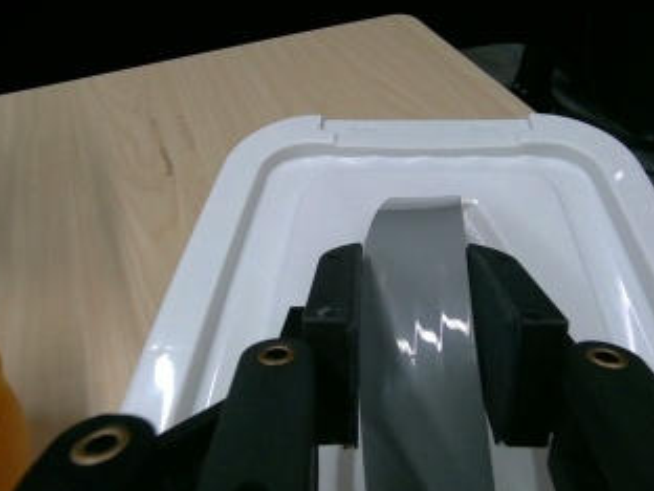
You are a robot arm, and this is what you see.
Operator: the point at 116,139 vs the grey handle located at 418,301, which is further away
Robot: the point at 116,139
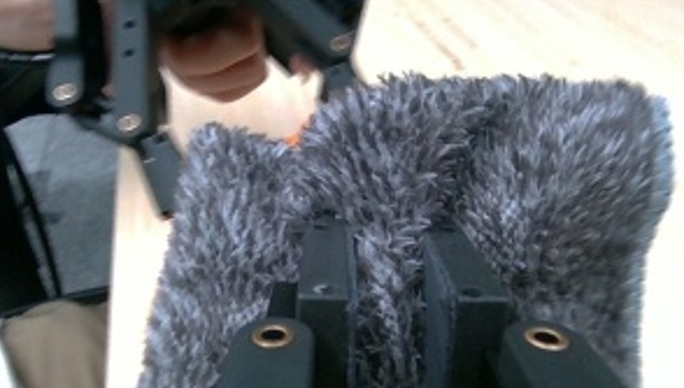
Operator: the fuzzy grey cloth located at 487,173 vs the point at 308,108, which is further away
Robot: the point at 308,108
